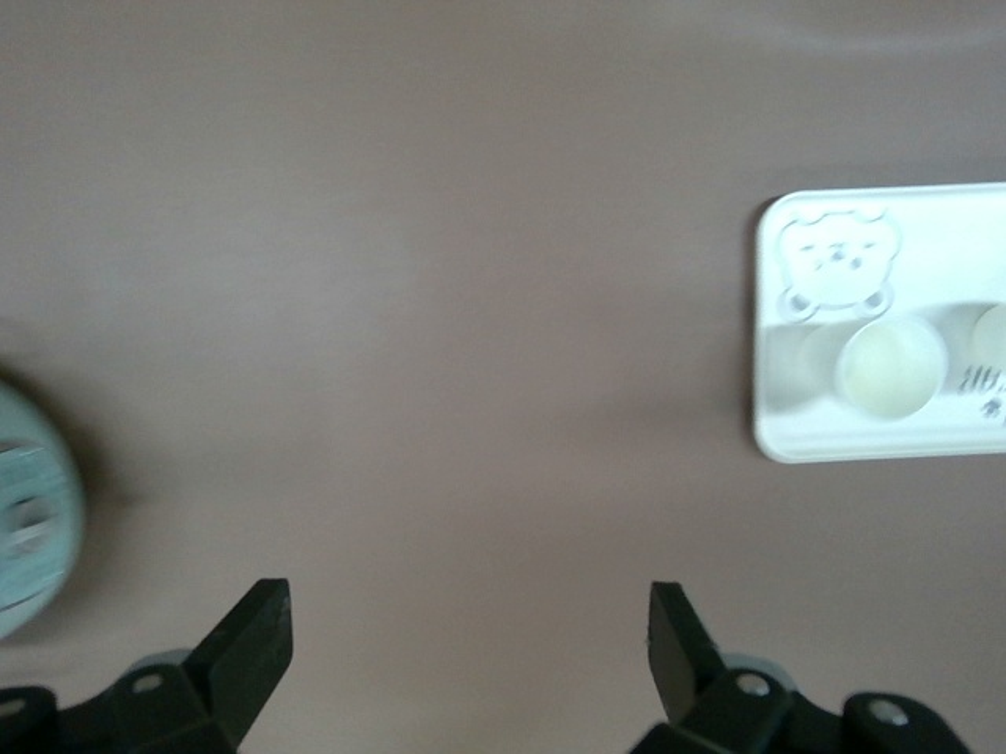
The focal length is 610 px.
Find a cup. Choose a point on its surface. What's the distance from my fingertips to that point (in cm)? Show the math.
Where the fingertips would meet: pixel (469, 614), depth ≈ 16.4 cm
Cup: pixel (888, 371), depth ≈ 47.9 cm
Ahead = object depth - fingertip depth = 47.9 - 16.4 = 31.5 cm
Right of the fingertips ≈ 31.2 cm
Down from the fingertips ≈ -7.2 cm
Straight-line distance = √(ahead² + right² + down²) = √(31.5² + 31.2² + (-7.2)²) = 44.9 cm
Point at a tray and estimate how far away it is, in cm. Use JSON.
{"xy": [943, 236], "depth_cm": 49.4}
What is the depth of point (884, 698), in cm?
9.8
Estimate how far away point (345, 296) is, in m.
0.500
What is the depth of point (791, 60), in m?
0.476
